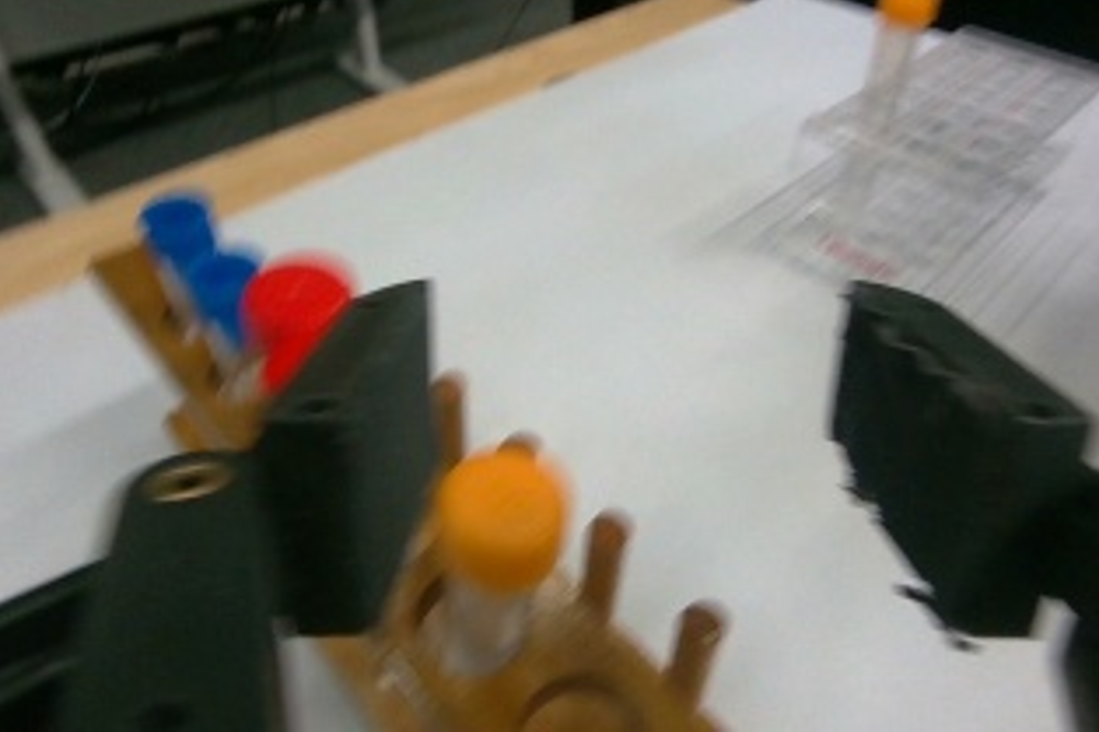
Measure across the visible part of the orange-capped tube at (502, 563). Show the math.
Real span ≈ 1.7 cm
Edges: (446, 563), (554, 563)
Apparent span = 554 - 446 = 108 px
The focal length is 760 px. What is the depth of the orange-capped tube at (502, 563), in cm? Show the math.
Distance = focal length × real span / apparent span = 760 × 1.7 / 108 = 12.0 cm
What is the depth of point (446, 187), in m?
0.418
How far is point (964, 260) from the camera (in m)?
0.375
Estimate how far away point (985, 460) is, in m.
0.073
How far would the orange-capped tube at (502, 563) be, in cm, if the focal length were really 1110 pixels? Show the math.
Distance = focal length × real span / apparent span = 1110 × 1.7 / 108 = 17.5 cm
